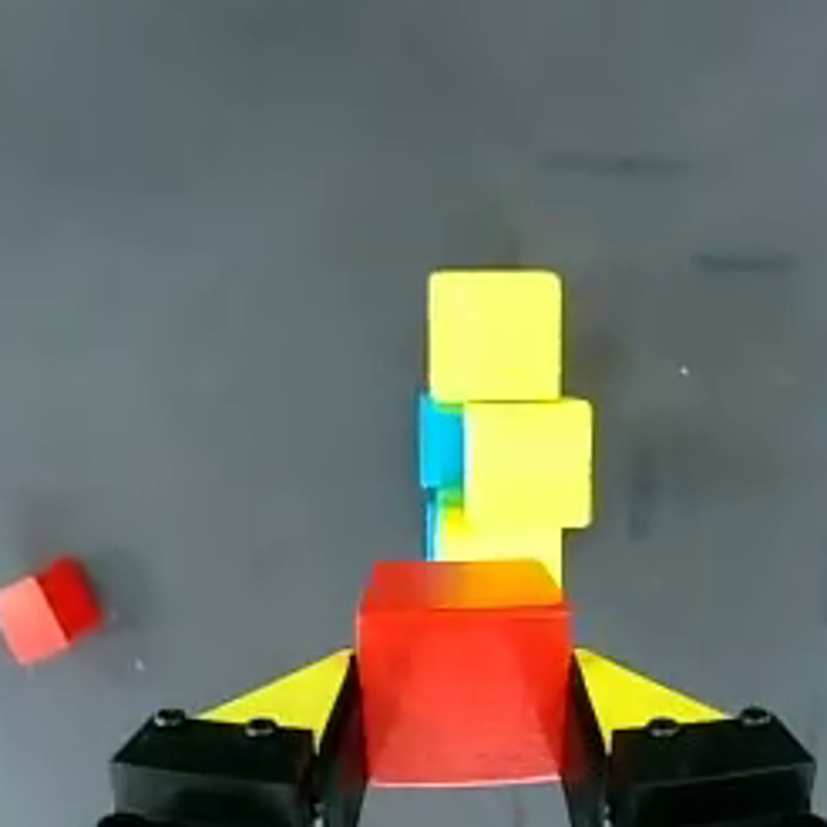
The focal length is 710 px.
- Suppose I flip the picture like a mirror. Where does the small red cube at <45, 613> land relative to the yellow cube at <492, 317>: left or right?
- right
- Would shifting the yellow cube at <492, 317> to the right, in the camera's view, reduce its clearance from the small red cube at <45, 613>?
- no
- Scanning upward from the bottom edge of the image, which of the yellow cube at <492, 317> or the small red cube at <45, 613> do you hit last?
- the yellow cube
